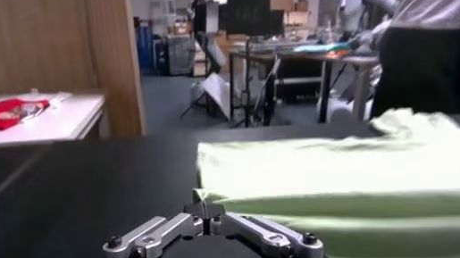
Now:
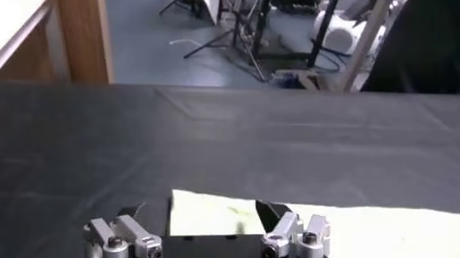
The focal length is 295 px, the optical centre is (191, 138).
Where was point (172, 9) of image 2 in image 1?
[190, 112]
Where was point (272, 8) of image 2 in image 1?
[278, 101]
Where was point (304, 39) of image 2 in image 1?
[310, 122]
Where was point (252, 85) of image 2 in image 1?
hidden
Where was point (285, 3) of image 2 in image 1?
[289, 96]
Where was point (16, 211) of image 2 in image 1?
[117, 182]
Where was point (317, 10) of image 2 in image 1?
[318, 97]
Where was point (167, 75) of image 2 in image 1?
hidden
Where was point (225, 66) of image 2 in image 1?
hidden
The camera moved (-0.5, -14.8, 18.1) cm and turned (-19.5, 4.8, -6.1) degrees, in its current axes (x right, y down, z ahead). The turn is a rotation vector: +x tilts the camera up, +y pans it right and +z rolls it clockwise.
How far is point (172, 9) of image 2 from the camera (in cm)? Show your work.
In image 1: (190, 112)
Lens distortion: small
Without the rotation = (190, 112) rotated by (19.5, -4.8, 6.1) degrees = (173, 2)
Parallax in y = 2 - 9 = -7 px, too small to triangulate
Estimated depth: about 321.3 cm
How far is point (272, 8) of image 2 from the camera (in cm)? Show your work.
In image 1: (278, 101)
Lens distortion: small
Without the rotation = (278, 101) rotated by (19.5, -4.8, 6.1) degrees = (268, 2)
Parallax in y = 2 - 8 = -6 px, too small to triangulate
Estimated depth: about 351.5 cm
